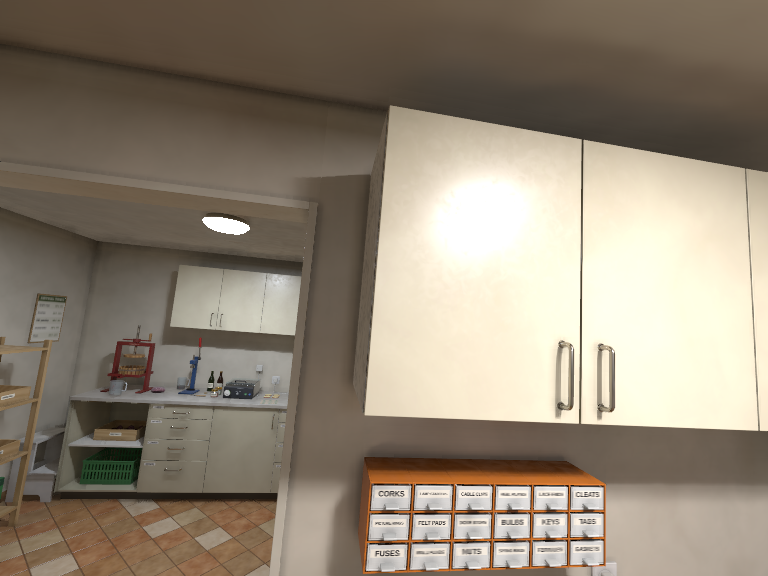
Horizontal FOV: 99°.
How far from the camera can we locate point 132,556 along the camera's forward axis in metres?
2.294

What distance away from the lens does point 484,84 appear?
0.905 meters

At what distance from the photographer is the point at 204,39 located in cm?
82.9

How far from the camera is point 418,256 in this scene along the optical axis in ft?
2.210

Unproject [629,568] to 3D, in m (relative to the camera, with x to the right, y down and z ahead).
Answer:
(0.761, 0.869, 1.016)

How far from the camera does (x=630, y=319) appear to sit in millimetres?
735

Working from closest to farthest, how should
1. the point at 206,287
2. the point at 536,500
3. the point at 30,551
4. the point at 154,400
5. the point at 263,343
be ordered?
the point at 536,500 < the point at 30,551 < the point at 154,400 < the point at 206,287 < the point at 263,343

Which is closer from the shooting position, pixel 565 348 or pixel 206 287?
pixel 565 348

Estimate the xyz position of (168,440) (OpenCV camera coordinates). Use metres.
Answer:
(-1.971, 1.395, 3.000)

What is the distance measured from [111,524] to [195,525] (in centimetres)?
63.6

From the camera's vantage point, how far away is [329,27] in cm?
76.7

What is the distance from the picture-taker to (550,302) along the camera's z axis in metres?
0.709

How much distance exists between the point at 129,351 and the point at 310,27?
3.998 m

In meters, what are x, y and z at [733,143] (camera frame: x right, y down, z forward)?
(1.144, -0.473, 1.074)

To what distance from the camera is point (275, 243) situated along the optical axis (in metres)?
3.043

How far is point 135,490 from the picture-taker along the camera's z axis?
2936 mm

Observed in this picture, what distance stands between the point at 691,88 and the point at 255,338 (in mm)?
3841

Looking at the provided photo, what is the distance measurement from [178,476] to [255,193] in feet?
10.521

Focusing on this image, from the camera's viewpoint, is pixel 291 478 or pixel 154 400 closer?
pixel 291 478

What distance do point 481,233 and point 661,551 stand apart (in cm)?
121.1

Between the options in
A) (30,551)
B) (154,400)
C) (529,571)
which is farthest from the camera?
(154,400)

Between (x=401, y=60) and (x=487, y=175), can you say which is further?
(x=401, y=60)

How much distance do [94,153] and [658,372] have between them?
1.526 metres
